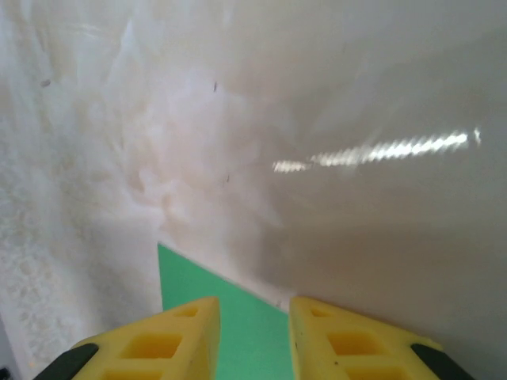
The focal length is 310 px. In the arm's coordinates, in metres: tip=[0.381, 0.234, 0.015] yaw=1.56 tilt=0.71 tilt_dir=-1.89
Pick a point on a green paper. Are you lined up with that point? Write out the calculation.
Green paper: pixel (254, 338)
Spot straight below the gripper: (270, 299)
Gap right in the image ≈ -0.007 m
Gap up in the image ≈ -0.018 m
Image right, in the arm's axes = (cos(yaw), sin(yaw)) = (cos(1.56), sin(1.56)) = (0.011, 1.000)
Image up, in the arm's axes = (-sin(yaw), cos(yaw)) = (-1.000, 0.011)
Move = gap right × image right + gap up × image up = -0.007 × (0.011, 1.000) + (-0.018) × (-1.000, 0.011) = (0.018, -0.007) m
New position = tip + move = (0.381, 0.234) + (0.018, -0.007) = (0.399, 0.227) m
Length of the move = √(0.018² + (-0.007)²) = 0.019 m
Lined up (within 0.02 m)? 0.019 < 0.02, so yes
